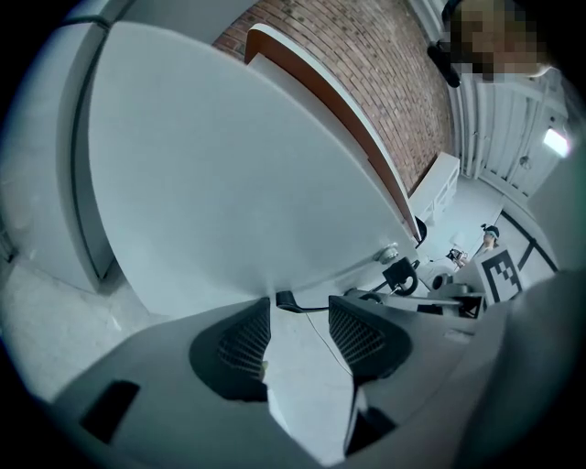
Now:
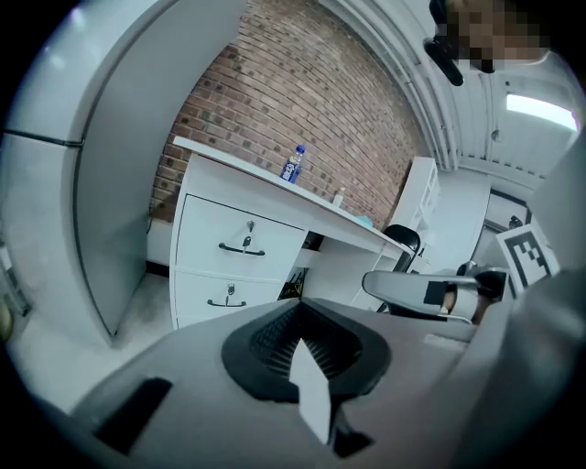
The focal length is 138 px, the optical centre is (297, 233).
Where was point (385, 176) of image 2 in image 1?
[409, 160]
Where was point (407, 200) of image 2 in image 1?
[424, 191]
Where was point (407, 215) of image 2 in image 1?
[420, 206]
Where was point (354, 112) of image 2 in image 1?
[397, 87]
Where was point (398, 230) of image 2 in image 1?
hidden
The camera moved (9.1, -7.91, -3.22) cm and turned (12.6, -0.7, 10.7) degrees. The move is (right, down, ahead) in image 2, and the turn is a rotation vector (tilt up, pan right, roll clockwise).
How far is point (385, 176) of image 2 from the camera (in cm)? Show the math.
Match in image 1: (409, 160)
Lens distortion: too large to triangulate
Estimated depth ≈ 126.0 cm
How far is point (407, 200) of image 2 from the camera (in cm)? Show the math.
Match in image 1: (424, 191)
Lens distortion: too large to triangulate
Estimated depth ≈ 134.8 cm
